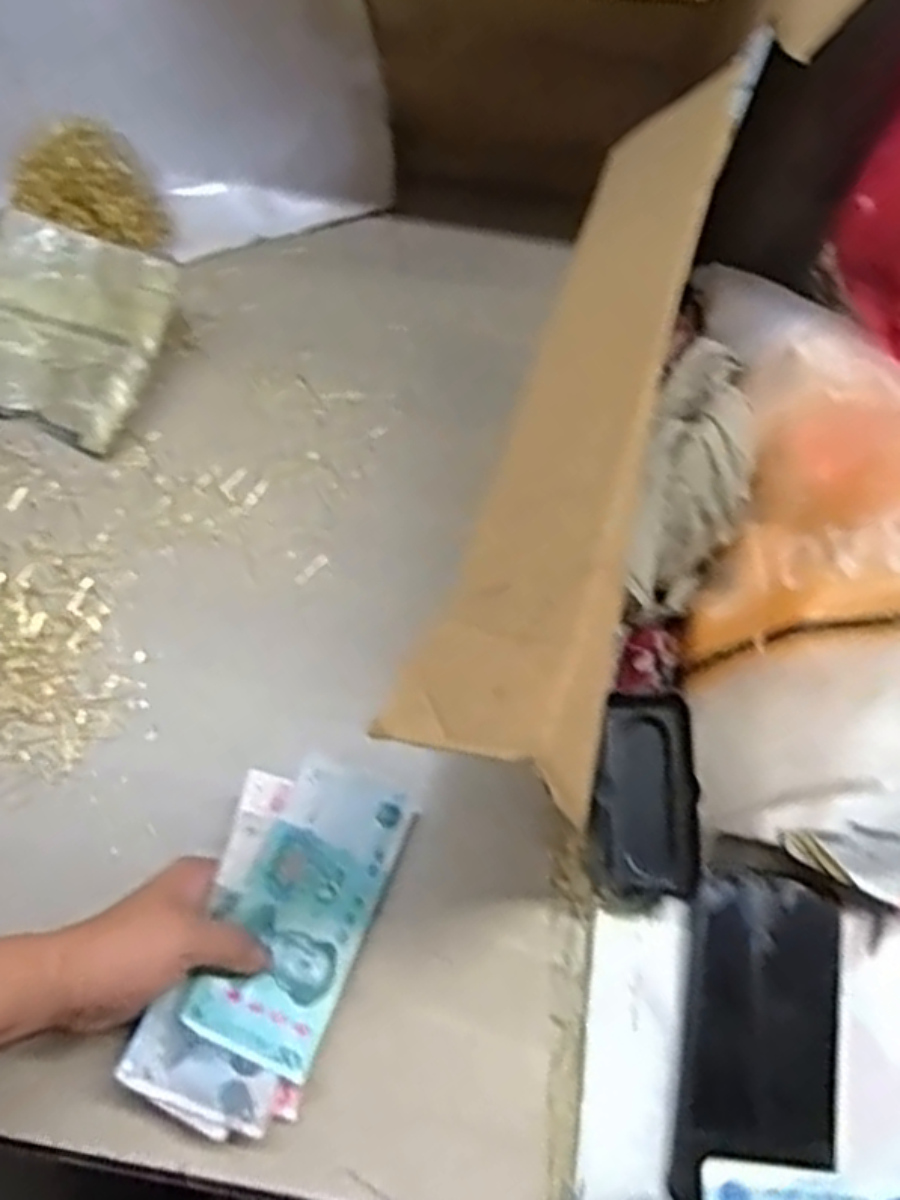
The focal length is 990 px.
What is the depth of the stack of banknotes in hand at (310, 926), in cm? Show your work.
Edges: (355, 766), (190, 1131)
True span ≈ 21.1 cm
Span in pixels = sqrt((355 - 190)^2 + (1131 - 766)^2) = 401 px
Distance = focal length * true span / span in pixels = 990 * 21.1 / 401 = 52.1 cm
